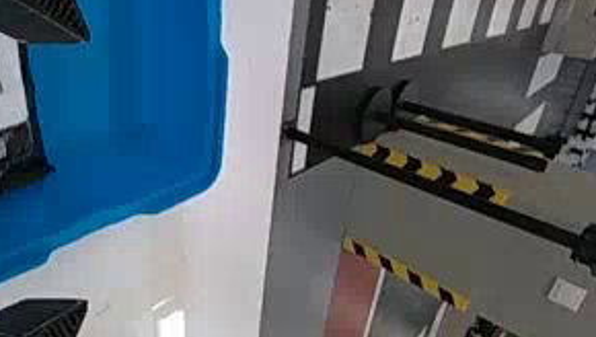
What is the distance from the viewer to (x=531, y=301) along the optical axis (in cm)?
231.0

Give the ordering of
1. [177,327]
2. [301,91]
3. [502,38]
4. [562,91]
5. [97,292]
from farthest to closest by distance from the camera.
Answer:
[562,91] → [502,38] → [301,91] → [177,327] → [97,292]

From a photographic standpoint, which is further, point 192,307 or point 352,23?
point 352,23

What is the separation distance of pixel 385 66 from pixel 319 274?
4.325 feet

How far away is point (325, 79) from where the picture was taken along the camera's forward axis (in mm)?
2074

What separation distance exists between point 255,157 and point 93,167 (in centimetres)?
23.5

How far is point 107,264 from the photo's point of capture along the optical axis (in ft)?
1.38

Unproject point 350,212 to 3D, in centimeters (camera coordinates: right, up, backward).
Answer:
(31.7, -27.5, -281.7)

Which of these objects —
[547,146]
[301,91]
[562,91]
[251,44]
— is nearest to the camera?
[251,44]

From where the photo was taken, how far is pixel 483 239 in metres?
2.37

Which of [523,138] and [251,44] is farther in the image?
[523,138]

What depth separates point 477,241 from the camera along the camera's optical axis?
2.39 m

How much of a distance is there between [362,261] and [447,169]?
1.19 metres

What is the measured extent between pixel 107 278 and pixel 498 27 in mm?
4263

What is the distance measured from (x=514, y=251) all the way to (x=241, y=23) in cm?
222.3

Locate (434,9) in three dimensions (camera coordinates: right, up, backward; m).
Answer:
(0.813, 0.961, -2.778)

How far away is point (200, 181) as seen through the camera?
1.244 feet

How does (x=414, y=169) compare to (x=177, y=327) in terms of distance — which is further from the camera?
(x=414, y=169)

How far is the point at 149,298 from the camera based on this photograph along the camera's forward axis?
0.49 meters

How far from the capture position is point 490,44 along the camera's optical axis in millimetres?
3978

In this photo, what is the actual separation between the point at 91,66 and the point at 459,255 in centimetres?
242.7

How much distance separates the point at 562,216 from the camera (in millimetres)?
2172

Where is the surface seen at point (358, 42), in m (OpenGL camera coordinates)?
(0.285, 0.610, -2.190)
